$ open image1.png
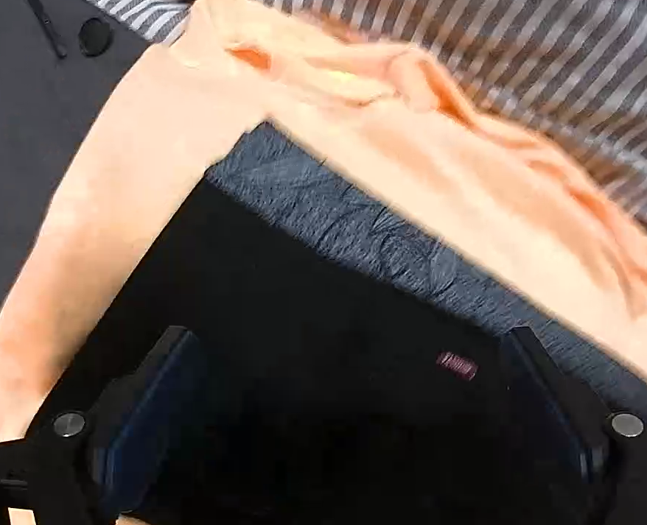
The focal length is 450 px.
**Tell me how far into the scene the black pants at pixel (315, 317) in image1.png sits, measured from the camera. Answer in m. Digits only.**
0.223

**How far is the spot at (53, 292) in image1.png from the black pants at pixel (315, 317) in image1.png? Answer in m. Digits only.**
0.132

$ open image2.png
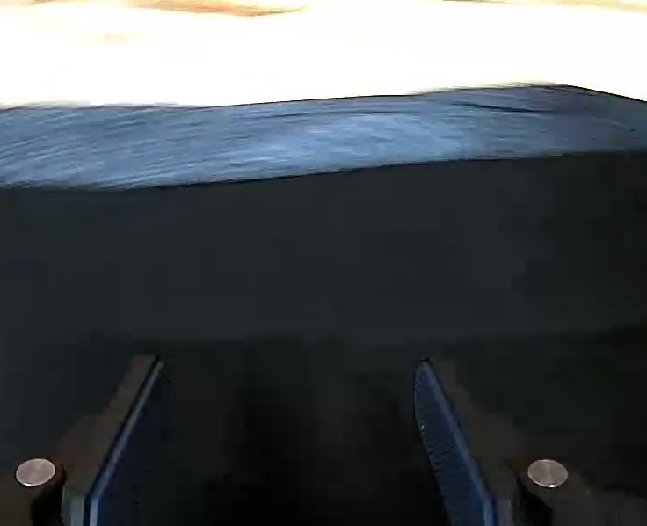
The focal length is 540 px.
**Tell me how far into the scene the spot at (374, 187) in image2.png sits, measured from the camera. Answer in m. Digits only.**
0.192

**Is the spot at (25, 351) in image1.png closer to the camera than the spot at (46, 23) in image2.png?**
Yes

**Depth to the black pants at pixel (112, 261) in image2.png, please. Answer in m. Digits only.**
0.181

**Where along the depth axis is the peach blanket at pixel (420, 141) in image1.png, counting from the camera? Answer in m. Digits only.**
0.283

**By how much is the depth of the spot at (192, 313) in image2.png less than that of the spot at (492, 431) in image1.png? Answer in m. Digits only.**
0.050

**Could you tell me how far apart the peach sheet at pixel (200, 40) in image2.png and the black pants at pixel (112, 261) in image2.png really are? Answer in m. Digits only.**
0.129

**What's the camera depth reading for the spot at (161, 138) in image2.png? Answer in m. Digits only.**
0.201

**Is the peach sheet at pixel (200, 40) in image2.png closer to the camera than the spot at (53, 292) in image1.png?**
No

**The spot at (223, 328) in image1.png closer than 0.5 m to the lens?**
Yes

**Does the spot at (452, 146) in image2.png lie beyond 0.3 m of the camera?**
No

